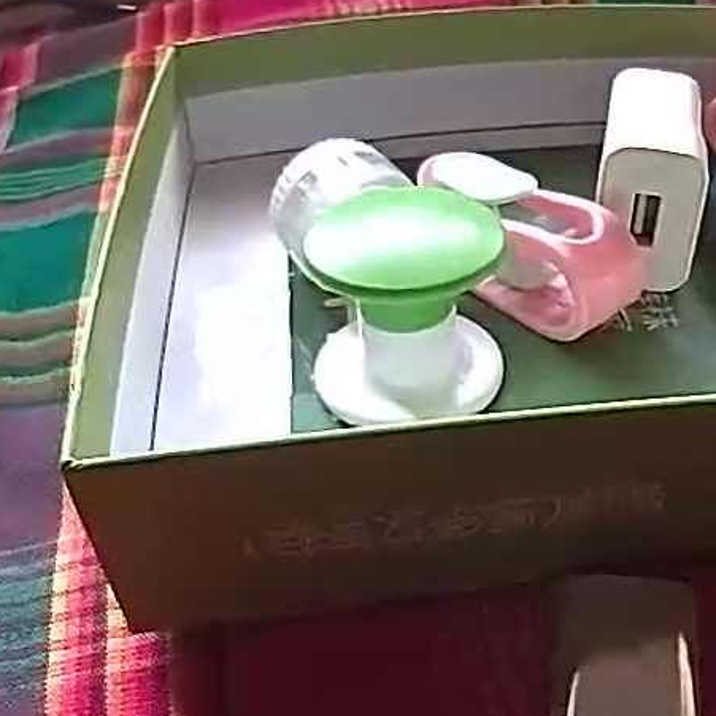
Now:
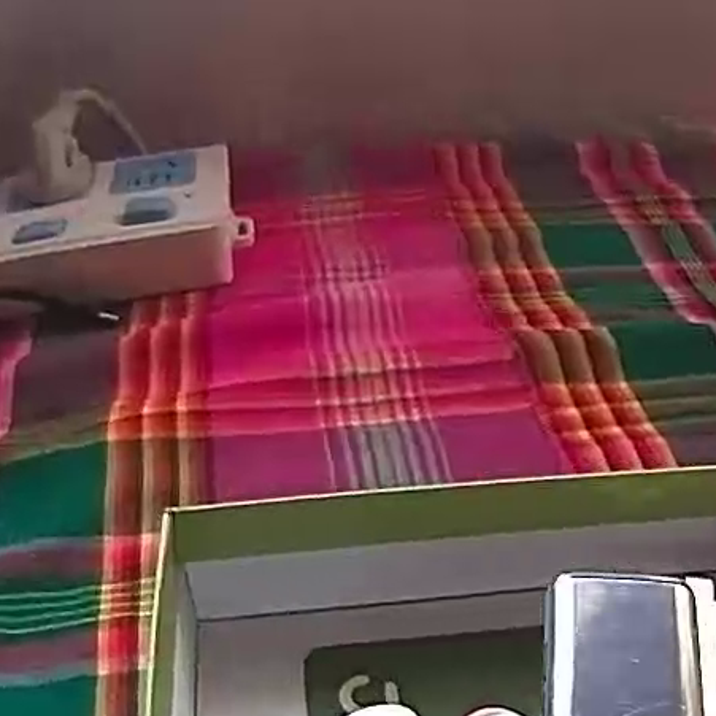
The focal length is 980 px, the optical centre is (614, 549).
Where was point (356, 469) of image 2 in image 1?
hidden
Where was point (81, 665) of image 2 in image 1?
[84, 206]
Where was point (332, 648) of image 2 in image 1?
hidden
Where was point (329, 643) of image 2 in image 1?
hidden
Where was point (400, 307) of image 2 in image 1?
out of view
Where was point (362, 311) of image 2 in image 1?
out of view
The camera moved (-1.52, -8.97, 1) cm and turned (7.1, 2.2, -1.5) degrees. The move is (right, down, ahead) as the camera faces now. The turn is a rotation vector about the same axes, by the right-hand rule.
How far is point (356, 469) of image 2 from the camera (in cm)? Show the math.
Same point in image 1: hidden, so can't triangulate
Estimated depth ≈ 26.0 cm
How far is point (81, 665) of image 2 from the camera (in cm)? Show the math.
Same point in image 1: (84, 206)
Lens distortion: too large to triangulate
Estimated depth ≈ 20.0 cm
